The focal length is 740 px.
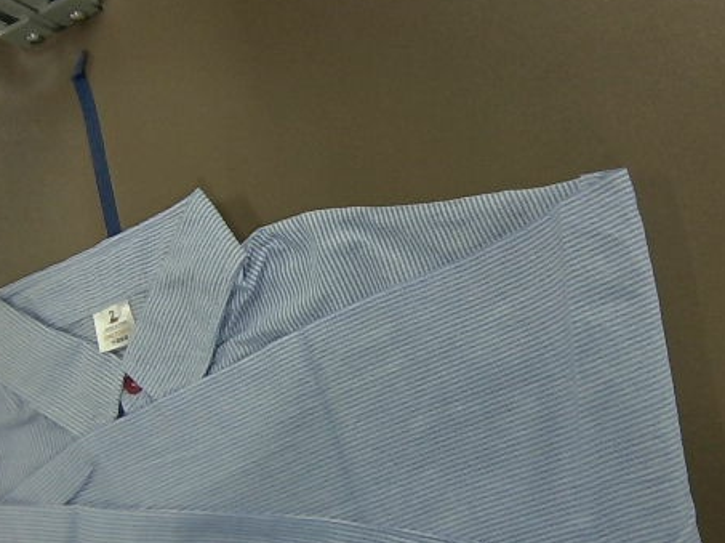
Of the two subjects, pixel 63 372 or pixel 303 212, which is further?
pixel 63 372

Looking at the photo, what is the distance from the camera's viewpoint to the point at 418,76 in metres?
0.372

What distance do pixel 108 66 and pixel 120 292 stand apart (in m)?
0.132

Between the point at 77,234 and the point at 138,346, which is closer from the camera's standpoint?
the point at 138,346

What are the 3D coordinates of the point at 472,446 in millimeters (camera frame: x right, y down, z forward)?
(52, 82, 343)

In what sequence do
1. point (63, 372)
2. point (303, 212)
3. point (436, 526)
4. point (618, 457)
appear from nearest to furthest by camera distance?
1. point (618, 457)
2. point (436, 526)
3. point (303, 212)
4. point (63, 372)

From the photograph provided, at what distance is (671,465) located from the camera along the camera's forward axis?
30.4 centimetres

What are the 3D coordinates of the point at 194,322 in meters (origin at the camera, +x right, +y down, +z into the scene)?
(-0.090, 0.028, 0.403)

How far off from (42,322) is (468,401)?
0.260 m

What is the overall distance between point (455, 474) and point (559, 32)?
0.700 ft

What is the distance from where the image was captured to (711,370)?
307mm

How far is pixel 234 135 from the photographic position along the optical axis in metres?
0.409

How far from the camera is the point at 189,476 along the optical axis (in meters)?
0.399

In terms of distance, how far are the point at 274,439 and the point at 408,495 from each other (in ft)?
0.256

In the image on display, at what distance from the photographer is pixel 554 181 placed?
0.342 metres

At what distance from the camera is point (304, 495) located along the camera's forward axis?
374 mm

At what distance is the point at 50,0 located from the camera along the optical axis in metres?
0.429

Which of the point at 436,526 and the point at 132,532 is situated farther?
the point at 132,532

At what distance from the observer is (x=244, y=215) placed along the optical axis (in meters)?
0.404

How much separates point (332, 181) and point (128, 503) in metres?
0.210

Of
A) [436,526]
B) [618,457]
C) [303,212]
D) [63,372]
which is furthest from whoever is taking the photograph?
[63,372]

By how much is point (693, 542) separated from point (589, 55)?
0.219 meters

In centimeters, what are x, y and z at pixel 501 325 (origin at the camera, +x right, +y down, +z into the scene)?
(6.5, 2.5, 34.0)
